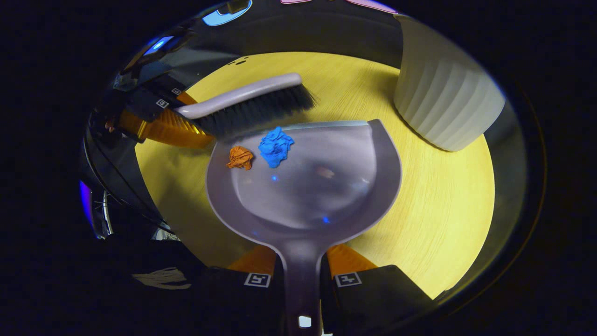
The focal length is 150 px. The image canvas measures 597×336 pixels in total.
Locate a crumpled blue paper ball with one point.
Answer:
(275, 146)

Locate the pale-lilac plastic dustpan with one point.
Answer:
[326, 196]

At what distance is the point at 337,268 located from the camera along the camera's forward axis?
0.248ft

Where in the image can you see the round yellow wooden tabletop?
(443, 196)

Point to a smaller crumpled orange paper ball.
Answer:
(240, 157)

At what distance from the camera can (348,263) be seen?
81mm

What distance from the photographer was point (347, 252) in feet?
0.32
